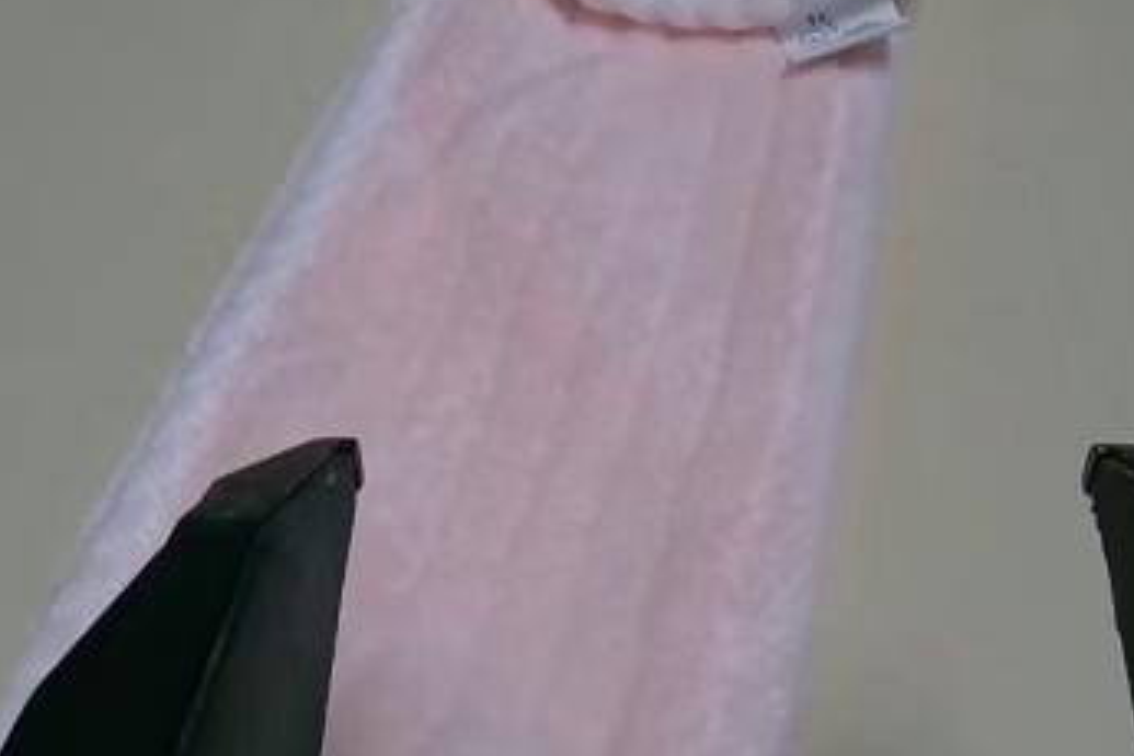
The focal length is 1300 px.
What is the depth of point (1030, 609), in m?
0.208
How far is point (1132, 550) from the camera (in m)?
0.110
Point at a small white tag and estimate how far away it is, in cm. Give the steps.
Location: (810, 37)
Endpoints: (784, 46), (897, 8)
Size in the image = sqrt((897 - 784)^2 + (46 - 8)^2) = 119 px
Physical size ≈ 2.7 cm
Depth = focal length * physical size / size in the image = 1300 * 2.7 / 119 = 29.5 cm
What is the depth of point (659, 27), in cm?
29.4
